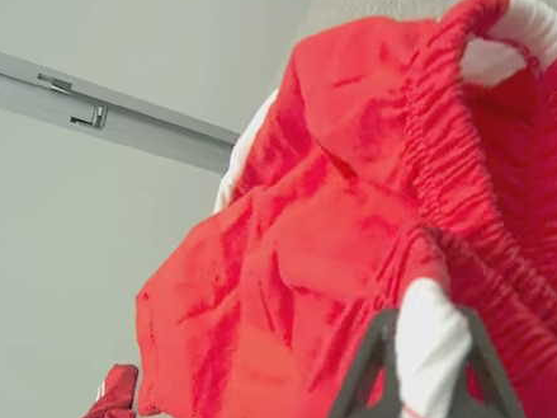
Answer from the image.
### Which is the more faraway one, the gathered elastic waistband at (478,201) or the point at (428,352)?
gathered elastic waistband at (478,201)

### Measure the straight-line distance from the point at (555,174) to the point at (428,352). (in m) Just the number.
0.07

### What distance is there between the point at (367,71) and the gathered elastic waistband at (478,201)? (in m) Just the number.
0.05

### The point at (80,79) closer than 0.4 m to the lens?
No

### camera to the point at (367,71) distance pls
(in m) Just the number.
0.16

